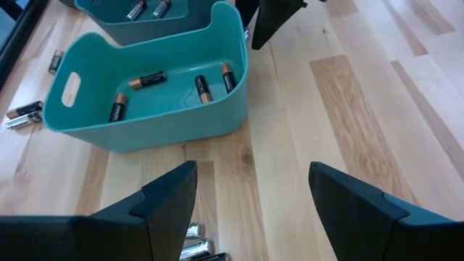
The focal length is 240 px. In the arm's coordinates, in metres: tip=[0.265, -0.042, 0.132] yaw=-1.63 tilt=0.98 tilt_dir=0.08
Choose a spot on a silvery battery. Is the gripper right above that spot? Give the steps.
Silvery battery: pixel (197, 249)
Going straight down, the gripper lands at: (274, 232)
Offset right in the picture ≈ -0.067 m
Offset up in the picture ≈ -0.013 m
Picture right, in the arm's axes = (cos(yaw), sin(yaw)) = (cos(-1.63), sin(-1.63)) = (-0.059, -0.998)
Picture up, in the arm's axes = (-sin(yaw), cos(yaw)) = (0.998, -0.059)
Move = offset right × picture right + offset up × picture up = -0.067 × (-0.059, -0.998) + (-0.013) × (0.998, -0.059) = (-0.009, 0.068) m
New position = tip + move = (0.265, -0.042) + (-0.009, 0.068) = (0.256, 0.026) m
Length of the move = √((-0.009)² + 0.068²) = 0.069 m
Lined up (within 0.02 m)? 0.069 ≥ 0.02, so no
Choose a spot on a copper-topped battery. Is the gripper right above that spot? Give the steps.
Copper-topped battery: pixel (154, 79)
Going straight down, the gripper lands at: (274, 232)
Offset right in the picture ≈ -0.139 m
Offset up in the picture ≈ 0.194 m
Picture right, in the arm's axes = (cos(yaw), sin(yaw)) = (cos(-1.63), sin(-1.63)) = (-0.059, -0.998)
Picture up, in the arm's axes = (-sin(yaw), cos(yaw)) = (0.998, -0.059)
Move = offset right × picture right + offset up × picture up = -0.139 × (-0.059, -0.998) + 0.194 × (0.998, -0.059) = (0.202, 0.127) m
New position = tip + move = (0.265, -0.042) + (0.202, 0.127) = (0.467, 0.085) m
Length of the move = √(0.202² + 0.127²) = 0.239 m
Lined up (within 0.02 m)? 0.239 ≥ 0.02, so no
